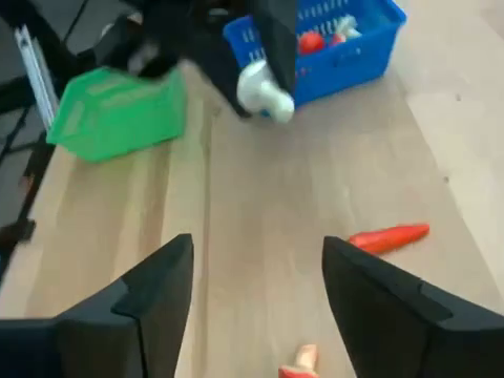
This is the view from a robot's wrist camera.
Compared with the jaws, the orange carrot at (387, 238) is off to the right.
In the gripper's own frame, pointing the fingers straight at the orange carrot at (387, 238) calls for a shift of 3.8 in to the right and 2.1 in down.
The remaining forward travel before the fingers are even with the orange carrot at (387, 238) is 4.2 in.
